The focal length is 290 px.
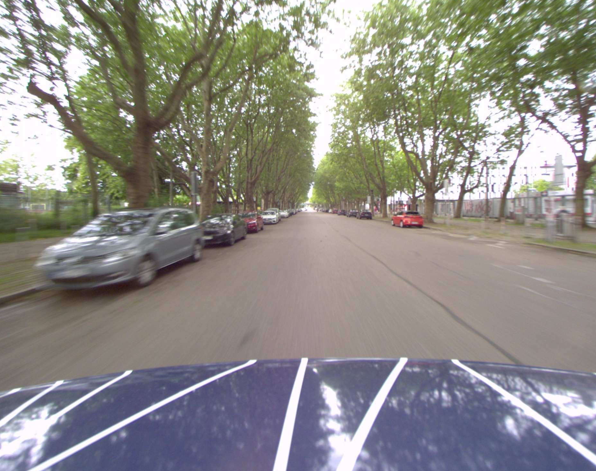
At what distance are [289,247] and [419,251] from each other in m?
5.17

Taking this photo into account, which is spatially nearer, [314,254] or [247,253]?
[314,254]

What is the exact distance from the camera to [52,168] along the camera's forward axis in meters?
39.8

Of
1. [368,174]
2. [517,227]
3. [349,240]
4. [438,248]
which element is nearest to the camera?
[438,248]

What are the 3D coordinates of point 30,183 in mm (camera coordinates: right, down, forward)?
(-40315, -7966, 44829)

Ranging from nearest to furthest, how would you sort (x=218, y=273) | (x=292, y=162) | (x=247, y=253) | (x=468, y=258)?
1. (x=218, y=273)
2. (x=468, y=258)
3. (x=247, y=253)
4. (x=292, y=162)

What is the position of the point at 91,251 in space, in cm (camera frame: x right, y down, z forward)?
(-400, 29, 585)

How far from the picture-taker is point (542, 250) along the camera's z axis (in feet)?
38.0

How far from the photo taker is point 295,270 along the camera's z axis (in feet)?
26.1

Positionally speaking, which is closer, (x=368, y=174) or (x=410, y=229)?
(x=410, y=229)

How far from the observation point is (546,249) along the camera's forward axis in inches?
460

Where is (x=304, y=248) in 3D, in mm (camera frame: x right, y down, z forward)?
(286, 493, 12380)

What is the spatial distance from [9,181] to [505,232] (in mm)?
62556

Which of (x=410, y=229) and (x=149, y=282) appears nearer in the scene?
(x=149, y=282)

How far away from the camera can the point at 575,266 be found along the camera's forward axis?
864 centimetres

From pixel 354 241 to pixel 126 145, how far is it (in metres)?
29.0

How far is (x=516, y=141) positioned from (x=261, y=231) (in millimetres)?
26489

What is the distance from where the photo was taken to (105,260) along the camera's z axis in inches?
219

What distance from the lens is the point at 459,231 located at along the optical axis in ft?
66.6

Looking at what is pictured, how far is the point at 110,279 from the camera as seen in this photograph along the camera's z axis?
5.52 m

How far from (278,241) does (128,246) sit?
30.1 ft

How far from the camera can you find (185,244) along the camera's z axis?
816 centimetres

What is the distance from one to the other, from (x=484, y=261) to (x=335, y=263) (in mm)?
4785
